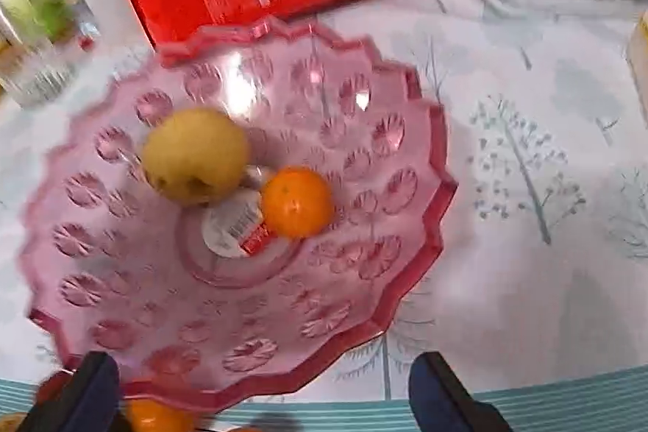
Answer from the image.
Facing the lens head-on, would the yellow pear at (x=196, y=154) be off to your left or right?
right
Moving a pointer leftward across the image, is the yellow pear at (x=196, y=154) reached after the orange at (x=297, y=202)?
yes
